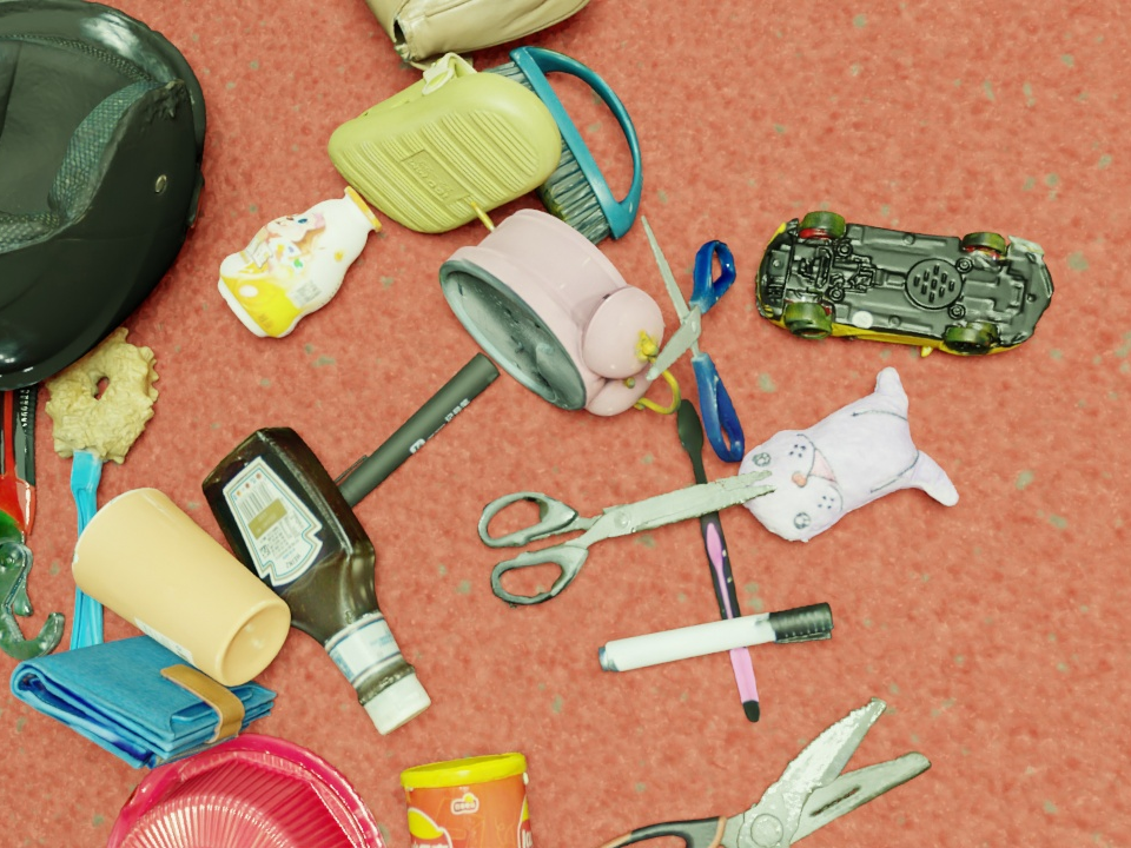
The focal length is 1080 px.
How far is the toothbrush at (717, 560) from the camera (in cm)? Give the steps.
Edges: (684, 399), (751, 721)
Actual size parallel to the image plane ~ 19.1 cm
Apparent size = sqrt((751 - 684)**2 + (721 - 399)**2) = 329 px
Distance = focal length * actual size / apparent size = 1080 * 19.1 / 329 = 62.7 cm
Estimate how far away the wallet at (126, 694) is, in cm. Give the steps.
Edges: (11, 675), (274, 699)
Actual size parallel to the image plane ~ 15.3 cm
Apparent size = sqrt((274 - 11)**2 + (699 - 675)**2) = 264 px
Distance = focal length * actual size / apparent size = 1080 * 15.3 / 264 = 62.6 cm
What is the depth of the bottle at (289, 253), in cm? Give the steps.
Edges: (234, 313), (369, 206)
Actual size parallel to the image plane ~ 11.2 cm
Apparent size = sqrt((369 - 234)**2 + (313 - 206)**2) = 172 px
Distance = focal length * actual size / apparent size = 1080 * 11.2 / 172 = 70.3 cm
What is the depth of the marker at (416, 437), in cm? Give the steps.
Edges: (342, 495), (492, 362)
Actual size parallel to the image plane ~ 12.7 cm
Apparent size = sqrt((492 - 342)**2 + (495 - 362)**2) = 200 px
Distance = focal length * actual size / apparent size = 1080 * 12.7 / 200 = 68.6 cm
